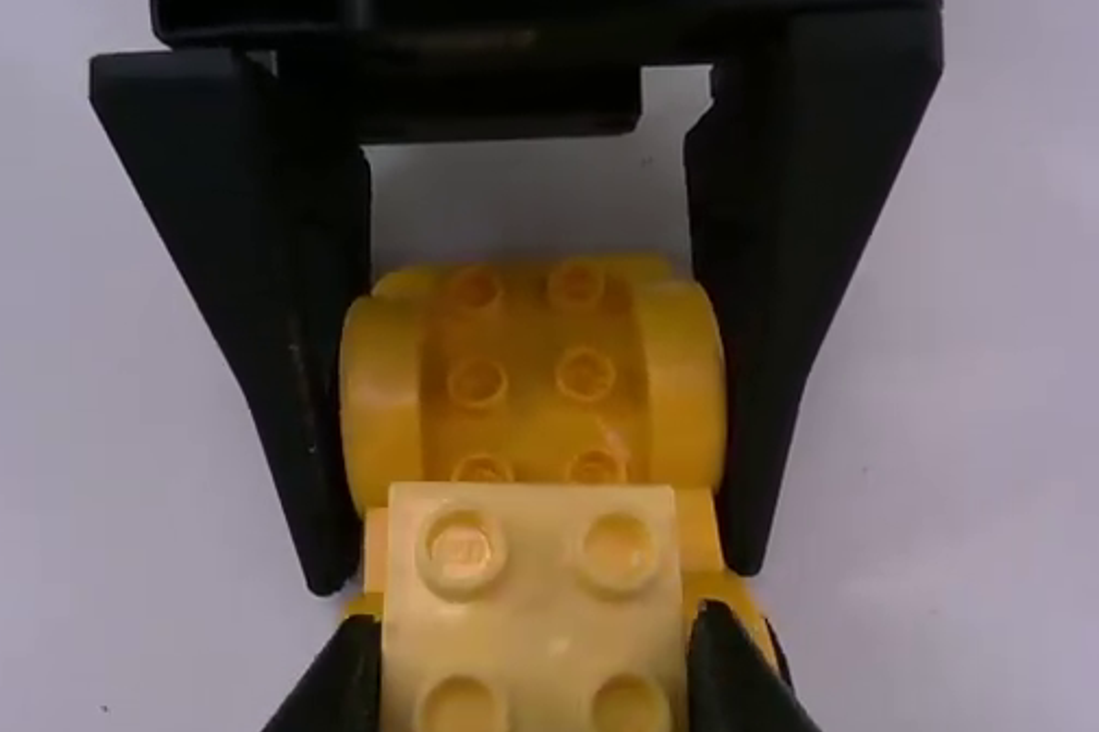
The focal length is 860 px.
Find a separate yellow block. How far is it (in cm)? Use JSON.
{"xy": [535, 687], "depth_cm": 8.3}
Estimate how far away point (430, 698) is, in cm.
8.3
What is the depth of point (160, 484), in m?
0.15
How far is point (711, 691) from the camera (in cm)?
7.6
